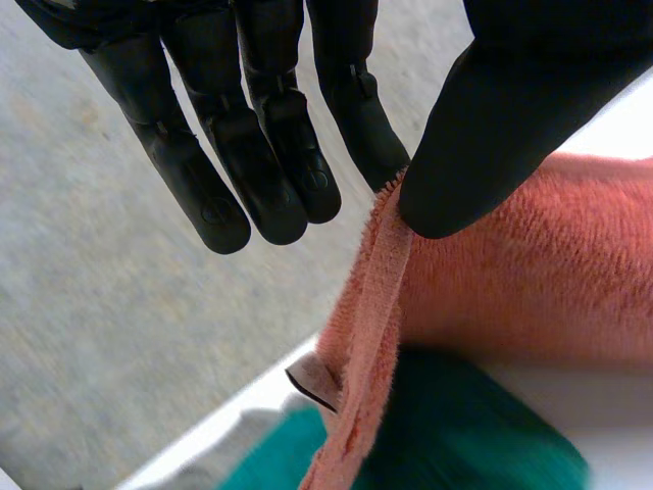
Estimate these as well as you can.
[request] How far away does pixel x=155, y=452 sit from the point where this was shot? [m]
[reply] About 0.521 meters from the camera.
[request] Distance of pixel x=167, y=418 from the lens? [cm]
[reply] About 52.4 centimeters from the camera.
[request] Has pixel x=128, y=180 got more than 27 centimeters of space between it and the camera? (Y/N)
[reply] Y
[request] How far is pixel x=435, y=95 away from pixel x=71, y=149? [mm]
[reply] It comes to 511 millimeters.
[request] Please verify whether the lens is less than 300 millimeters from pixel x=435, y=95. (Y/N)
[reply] N
